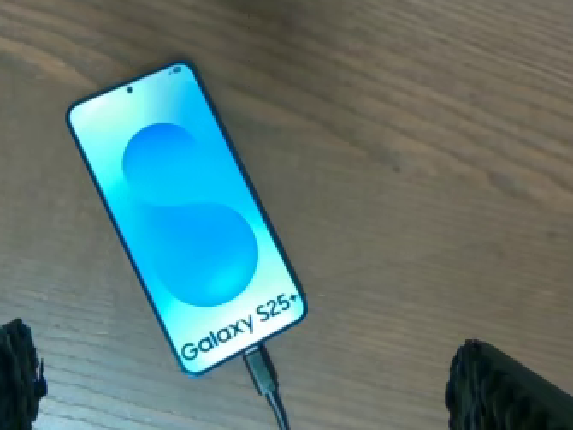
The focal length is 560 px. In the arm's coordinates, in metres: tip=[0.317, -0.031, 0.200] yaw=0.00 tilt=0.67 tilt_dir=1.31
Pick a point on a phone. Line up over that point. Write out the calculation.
Phone: pixel (168, 175)
Spot straight below the gripper: (164, 311)
Offset right in the picture ≈ 0.000 m
Offset up in the picture ≈ 0.071 m
Picture right, in the arm's axes = (cos(yaw), sin(yaw)) = (cos(0.00), sin(0.00)) = (1.000, 0.000)
Picture up, in the arm's axes = (-sin(yaw), cos(yaw)) = (0.000, 1.000)
Move = offset right * picture right + offset up * picture up = 0.000 * (1.000, 0.000) + 0.071 * (0.000, 1.000) = (0.000, 0.071) m
Target = tip + move = (0.317, -0.031) + (0.000, 0.071) = (0.317, 0.040) m
Length of the move = sqrt(0.000^2 + 0.071^2) = 0.071 m
Already lined up (within 0.02 m)? 0.071 >= 0.02, so no
